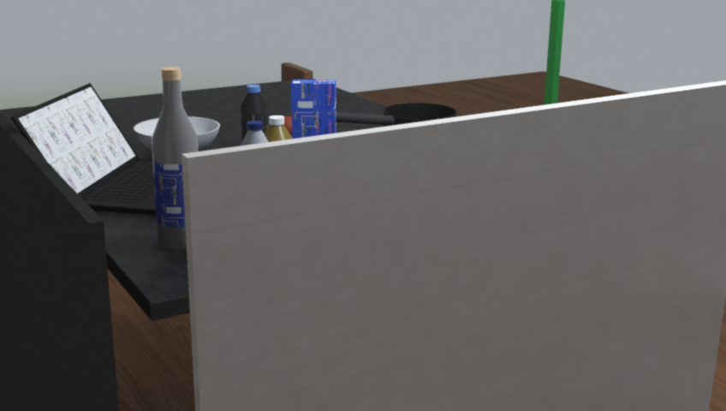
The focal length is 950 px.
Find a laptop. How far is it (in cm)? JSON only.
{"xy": [90, 151], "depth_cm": 192.2}
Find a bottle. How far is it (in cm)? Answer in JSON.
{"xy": [169, 163], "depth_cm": 155.3}
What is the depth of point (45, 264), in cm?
163.3
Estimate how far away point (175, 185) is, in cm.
156.5
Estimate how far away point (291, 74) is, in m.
3.186
